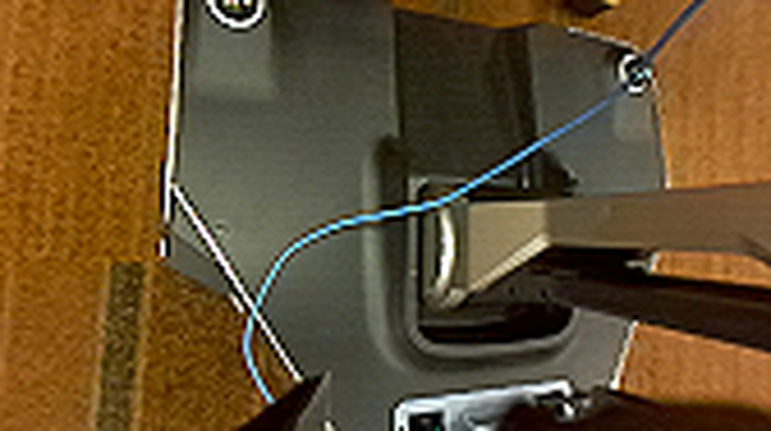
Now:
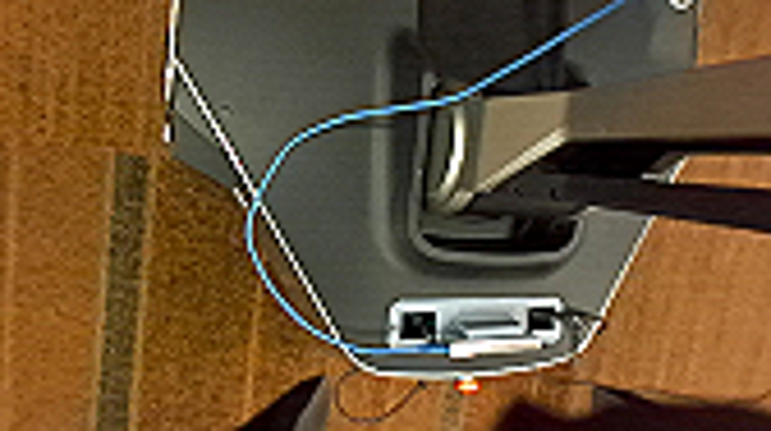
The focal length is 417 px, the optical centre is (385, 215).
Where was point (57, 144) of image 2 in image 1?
[53, 259]
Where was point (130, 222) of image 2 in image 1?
[125, 331]
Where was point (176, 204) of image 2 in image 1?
[172, 308]
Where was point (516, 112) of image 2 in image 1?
[498, 217]
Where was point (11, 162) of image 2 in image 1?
[7, 281]
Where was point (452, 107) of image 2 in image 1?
[436, 212]
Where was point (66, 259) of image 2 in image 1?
[58, 374]
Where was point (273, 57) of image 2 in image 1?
[264, 173]
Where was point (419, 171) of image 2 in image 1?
[413, 271]
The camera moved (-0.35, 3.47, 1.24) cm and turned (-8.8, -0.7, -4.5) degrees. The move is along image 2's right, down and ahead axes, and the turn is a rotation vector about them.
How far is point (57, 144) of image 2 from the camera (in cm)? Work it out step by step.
In image 1: (53, 259)
Lens distortion: small
With the camera's turn undone = (53, 259) rotated by (8.8, 0.7, 4.5) degrees = (61, 169)
Parallax in y = 169 - 144 = 25 px
Pixels from centre = 169 - 215 = -46 px
Depth = (focal length * move down - pixels from centre * move ahead) / parallax = (417 * 3.47 - (-46) * 1.24) / 25 = (1446.99 - (-57.04)) / 25 = 1504.03 / 25 = 60.2 cm
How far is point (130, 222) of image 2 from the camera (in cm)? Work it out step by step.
In image 1: (125, 331)
Lens distortion: small
With the camera's turn undone = (125, 331) rotated by (8.8, 0.7, 4.5) degrees = (133, 244)
Parallax in y = 244 - 222 = 22 px
Pixels from centre = 244 - 215 = 29 px
Depth = (focal length * move down - pixels from centre * move ahead) / parallax = (417 * 3.47 - 29 * 1.24) / 22 = (1446.99 - 35.96) / 22 = 1411.03 / 22 = 64.1 cm
